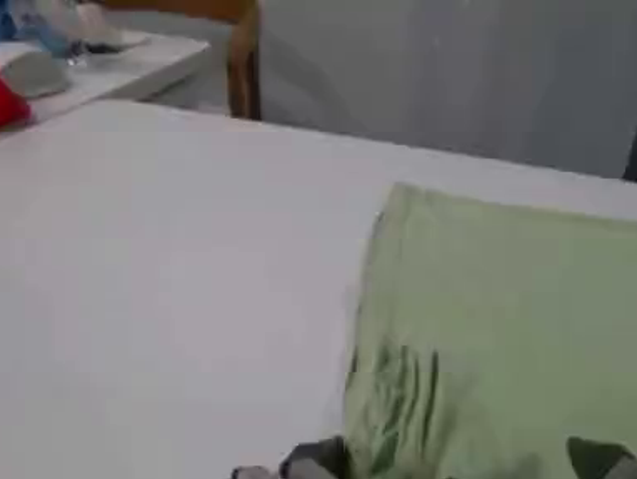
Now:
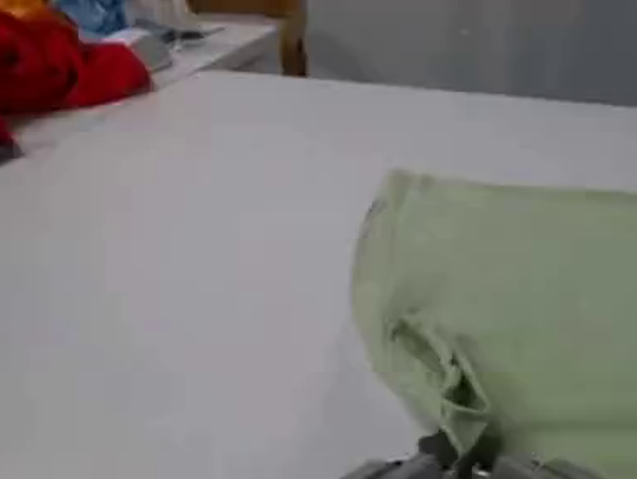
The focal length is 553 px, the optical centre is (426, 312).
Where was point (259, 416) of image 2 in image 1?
out of view
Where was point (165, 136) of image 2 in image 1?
[11, 207]
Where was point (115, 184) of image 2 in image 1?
out of view
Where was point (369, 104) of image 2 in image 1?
[295, 180]
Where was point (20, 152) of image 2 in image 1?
out of view
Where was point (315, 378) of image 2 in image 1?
out of view
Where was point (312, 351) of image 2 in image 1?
out of view
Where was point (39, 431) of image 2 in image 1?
out of view
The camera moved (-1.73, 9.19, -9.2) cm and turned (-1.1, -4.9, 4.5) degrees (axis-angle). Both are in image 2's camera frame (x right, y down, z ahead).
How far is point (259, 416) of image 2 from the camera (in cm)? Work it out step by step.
Same point in image 1: out of view, so can't triangulate
Depth ~ 22.9 cm
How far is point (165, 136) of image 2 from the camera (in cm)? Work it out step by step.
Same point in image 1: (11, 207)
Lens distortion: small
Without the rotation = (11, 207) rotated by (1.1, 4.9, -4.5) degrees = (73, 232)
Parallax in y = 232 - 136 = 96 px
Pixels from centre = 232 - 312 = -80 px
Depth = (focal length * move down - pixels from centre * move ahead) / parallax = (553 * 9.19 - (-80) * (-9.2)) / 96 = (5082.07 - 736) / 96 = 4346.07 / 96 = 45.3 cm
